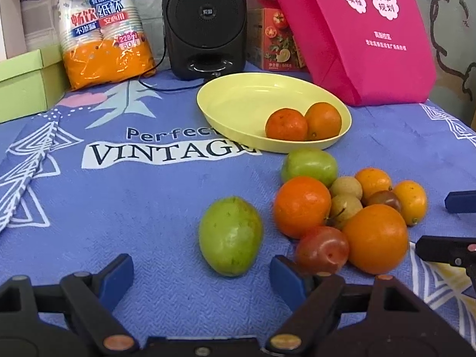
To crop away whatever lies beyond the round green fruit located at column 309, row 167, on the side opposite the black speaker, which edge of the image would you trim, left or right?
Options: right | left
right
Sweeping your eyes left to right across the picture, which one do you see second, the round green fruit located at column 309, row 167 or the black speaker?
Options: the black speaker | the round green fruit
the round green fruit
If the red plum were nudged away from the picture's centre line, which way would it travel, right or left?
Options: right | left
right
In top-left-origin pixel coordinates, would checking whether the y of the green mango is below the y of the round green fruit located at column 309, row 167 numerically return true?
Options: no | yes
no
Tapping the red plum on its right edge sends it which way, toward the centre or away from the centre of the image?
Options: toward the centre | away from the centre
toward the centre
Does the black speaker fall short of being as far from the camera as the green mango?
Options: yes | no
no
